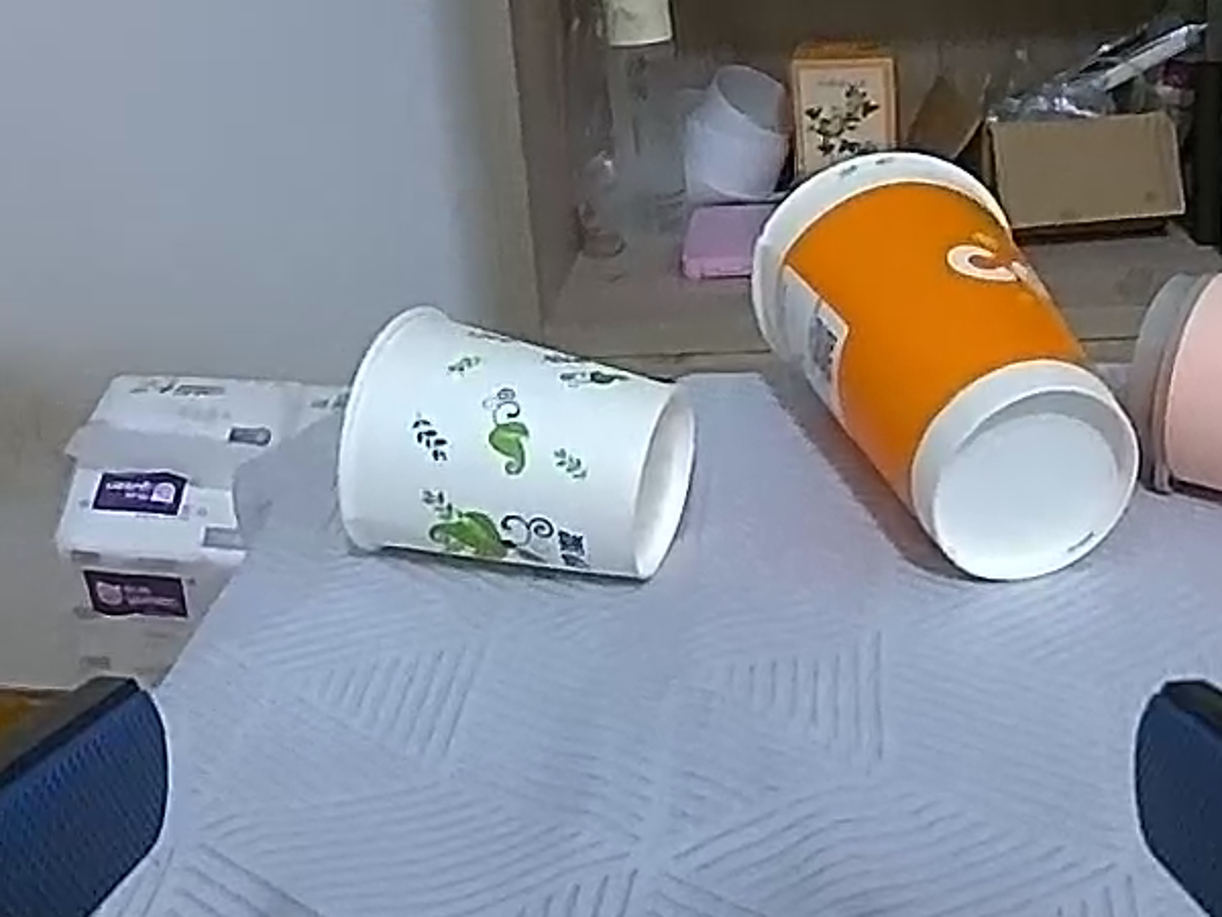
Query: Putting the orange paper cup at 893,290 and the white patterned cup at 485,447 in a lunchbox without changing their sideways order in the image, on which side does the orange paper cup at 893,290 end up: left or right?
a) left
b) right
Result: b
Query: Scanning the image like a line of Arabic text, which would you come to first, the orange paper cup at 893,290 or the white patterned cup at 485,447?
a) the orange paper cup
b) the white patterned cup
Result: a
